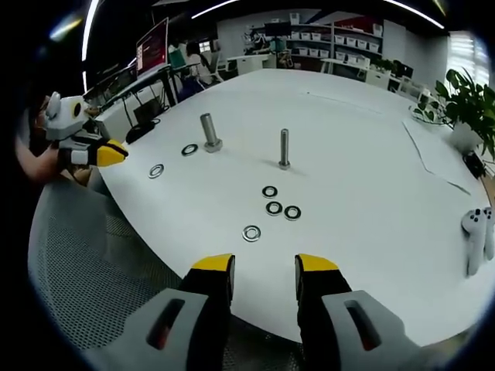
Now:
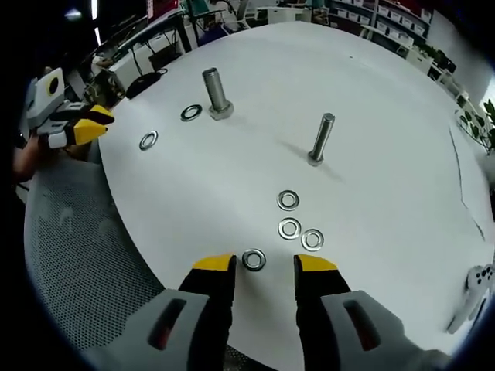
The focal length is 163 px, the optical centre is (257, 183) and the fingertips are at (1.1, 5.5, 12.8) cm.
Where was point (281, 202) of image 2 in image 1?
[265, 193]
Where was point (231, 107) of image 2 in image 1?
[220, 143]
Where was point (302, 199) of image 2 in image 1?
[279, 190]
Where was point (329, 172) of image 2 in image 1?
[296, 172]
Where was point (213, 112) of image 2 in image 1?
[208, 147]
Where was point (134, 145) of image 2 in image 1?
[143, 175]
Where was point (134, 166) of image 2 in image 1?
[145, 191]
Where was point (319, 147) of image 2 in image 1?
[284, 154]
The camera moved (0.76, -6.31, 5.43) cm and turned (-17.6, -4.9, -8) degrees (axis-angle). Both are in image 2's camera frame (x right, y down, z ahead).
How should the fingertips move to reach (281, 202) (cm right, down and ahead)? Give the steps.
Same point in image 1: (265, 193)
Lens distortion: small
Corrected for the turn = (265, 193) rotated by (17.6, 4.9, 8) degrees = (282, 144)
Parallax in y = 144 - 202 = -58 px
Pixels from centre = 144 - 183 = -39 px
Depth = (focal length * move down - pixels from centre * move ahead) / parallax = (163 * (-6.31) - (-39) * 5.43) / (-58) = (-1028.53 - (-211.77)) / (-58) = -816.76 / (-58) = 14.1 cm
Right of the camera = (x - centre x) * depth / focal length = (281 - 257) * 14.1 / 163 = 2.1 cm
Down from the camera = (y - centre y) * depth / focal length = (202 - 183) * 14.1 / 163 = 1.6 cm
From the fingertips = (right, down, depth) - fingertips = (2.1, 1.6, 14.1) - (1.1, 5.5, 12.8) = (1.0, -3.9, 1.3) cm
Would the fingertips close on that exact spot? no
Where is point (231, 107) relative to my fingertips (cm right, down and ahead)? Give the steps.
Same point in image 1: (220, 143)
Lens distortion: too large to triangulate
Estimated depth: about 19.6 cm
Right of the camera: about -3.4 cm
Down from the camera: about -10.1 cm
From the fingertips = (right, down, depth) - fingertips = (-3.4, -10.1, 19.6) - (1.1, 5.5, 12.8) = (-4.5, -15.6, 6.8) cm
Would the fingertips close on that exact spot? no
